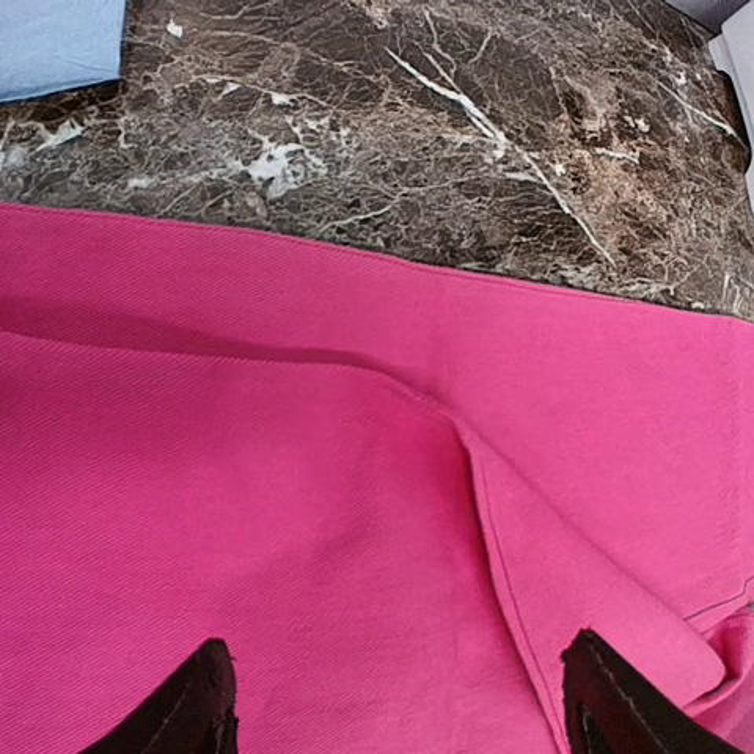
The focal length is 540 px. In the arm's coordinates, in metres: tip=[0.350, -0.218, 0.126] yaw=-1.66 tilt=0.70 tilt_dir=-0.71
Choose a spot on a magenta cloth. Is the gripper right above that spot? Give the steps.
Magenta cloth: at (382, 472)
Going straight down, the gripper lands at: (276, 565)
Gap right in the picture ≈ 0.042 m
Gap up in the picture ≈ 0.033 m
Picture right, in the arm's axes = (cos(yaw), sin(yaw)) = (cos(-1.66), sin(-1.66)) = (-0.089, -0.996)
Picture up, in the arm's axes = (-sin(yaw), cos(yaw)) = (0.996, -0.089)
Move = gap right · picture right + gap up · picture up = 0.042 · (-0.089, -0.996) + 0.033 · (0.996, -0.089) = (0.029, -0.045) m
New position = tip + move = (0.350, -0.218) + (0.029, -0.045) = (0.379, -0.263) m
Length of the move = √(0.029² + (-0.045)²) = 0.054 m
Lined up (within 0.02 m)? 0.054 ≥ 0.02, so no
